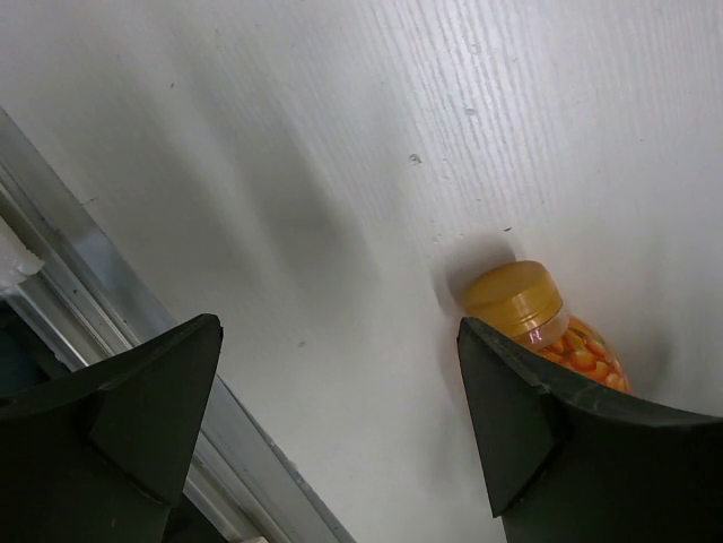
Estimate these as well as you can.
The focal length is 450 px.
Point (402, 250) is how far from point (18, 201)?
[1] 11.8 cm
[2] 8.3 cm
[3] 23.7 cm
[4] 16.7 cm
[4]

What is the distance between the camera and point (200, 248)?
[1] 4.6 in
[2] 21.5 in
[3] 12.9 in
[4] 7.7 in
[4]

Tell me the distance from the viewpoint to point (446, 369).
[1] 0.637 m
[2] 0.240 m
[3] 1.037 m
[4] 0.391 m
[2]

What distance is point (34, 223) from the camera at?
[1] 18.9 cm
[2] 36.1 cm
[1]

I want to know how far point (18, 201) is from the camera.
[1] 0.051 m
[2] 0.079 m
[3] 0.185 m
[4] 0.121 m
[3]

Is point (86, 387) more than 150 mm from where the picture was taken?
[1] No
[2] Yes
[1]

